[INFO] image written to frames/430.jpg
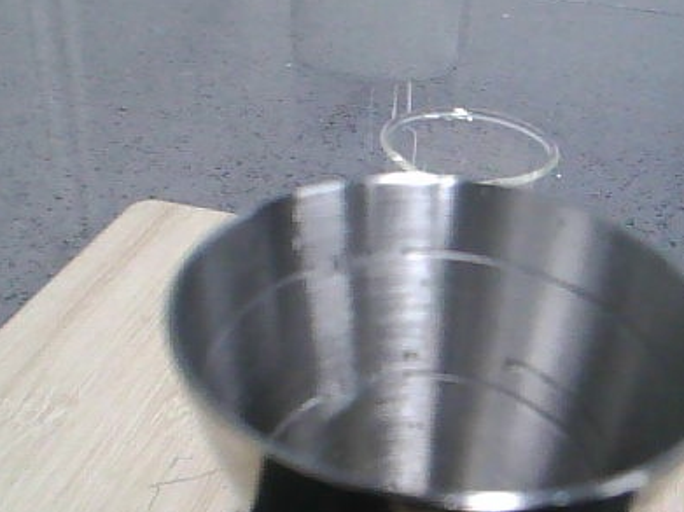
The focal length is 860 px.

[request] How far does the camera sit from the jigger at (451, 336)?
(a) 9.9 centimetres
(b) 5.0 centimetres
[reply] a
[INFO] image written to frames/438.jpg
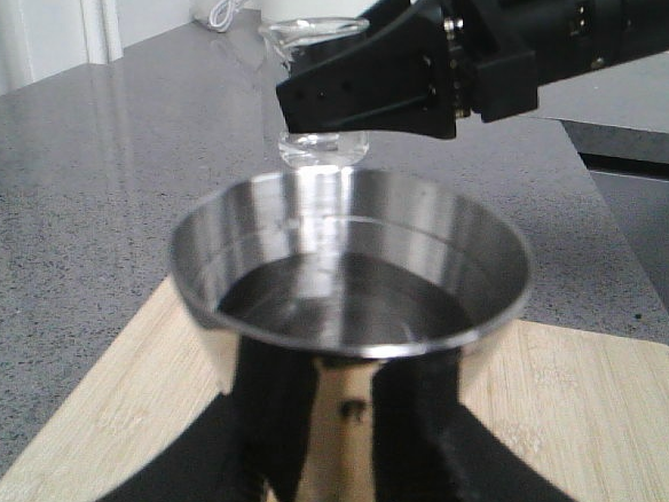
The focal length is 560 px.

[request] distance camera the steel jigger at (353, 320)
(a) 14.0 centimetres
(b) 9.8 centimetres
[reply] b
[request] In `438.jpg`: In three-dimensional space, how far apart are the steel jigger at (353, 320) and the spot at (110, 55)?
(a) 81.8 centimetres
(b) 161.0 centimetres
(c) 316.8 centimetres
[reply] a
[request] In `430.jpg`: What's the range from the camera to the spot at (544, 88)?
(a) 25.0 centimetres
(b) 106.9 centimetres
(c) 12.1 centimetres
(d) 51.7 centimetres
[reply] d
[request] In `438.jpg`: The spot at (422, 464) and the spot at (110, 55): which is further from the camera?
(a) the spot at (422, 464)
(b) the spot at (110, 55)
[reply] b
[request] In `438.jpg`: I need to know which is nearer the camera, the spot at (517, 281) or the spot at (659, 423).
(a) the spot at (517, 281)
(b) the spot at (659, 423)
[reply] a
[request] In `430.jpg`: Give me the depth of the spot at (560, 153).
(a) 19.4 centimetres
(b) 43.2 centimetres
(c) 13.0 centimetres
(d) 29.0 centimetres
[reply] b
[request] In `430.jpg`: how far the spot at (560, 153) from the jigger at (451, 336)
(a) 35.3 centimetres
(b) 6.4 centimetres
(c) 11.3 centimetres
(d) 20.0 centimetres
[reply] a
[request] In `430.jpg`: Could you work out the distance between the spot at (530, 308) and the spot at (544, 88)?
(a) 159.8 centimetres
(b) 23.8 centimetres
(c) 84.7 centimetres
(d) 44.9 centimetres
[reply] d
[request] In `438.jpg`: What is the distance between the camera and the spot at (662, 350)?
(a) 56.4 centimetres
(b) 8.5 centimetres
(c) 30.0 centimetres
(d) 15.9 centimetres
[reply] c
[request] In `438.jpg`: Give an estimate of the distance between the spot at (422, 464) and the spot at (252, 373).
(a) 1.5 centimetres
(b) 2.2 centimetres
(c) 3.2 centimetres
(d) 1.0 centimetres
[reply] c
